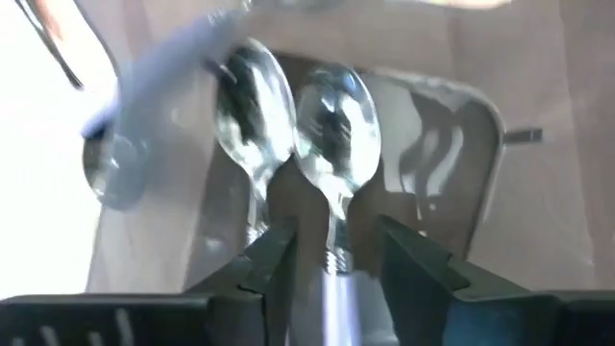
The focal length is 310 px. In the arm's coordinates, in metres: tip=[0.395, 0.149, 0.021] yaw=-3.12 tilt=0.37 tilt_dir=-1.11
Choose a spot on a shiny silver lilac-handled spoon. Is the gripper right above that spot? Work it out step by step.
Shiny silver lilac-handled spoon: pixel (336, 155)
Spot straight below the gripper: (338, 228)
Offset right in the picture ~ 0.001 m
Offset up in the picture ~ 0.026 m
Picture right, in the arm's axes = (cos(yaw), sin(yaw)) = (cos(-3.12), sin(-3.12)) = (-1.000, -0.022)
Picture up, in the arm's axes = (-sin(yaw), cos(yaw)) = (0.022, -1.000)
Move = offset right * picture right + offset up * picture up = 0.001 * (-1.000, -0.022) + 0.026 * (0.022, -1.000) = (0.000, -0.026) m
Goal = tip + move = (0.395, 0.149) + (0.000, -0.026) = (0.395, 0.123) m
Distance to move = sqrt(0.000**2 + (-0.026)**2) = 0.026 m
Lined up (within 0.02 m)? 0.026 >= 0.02, so no
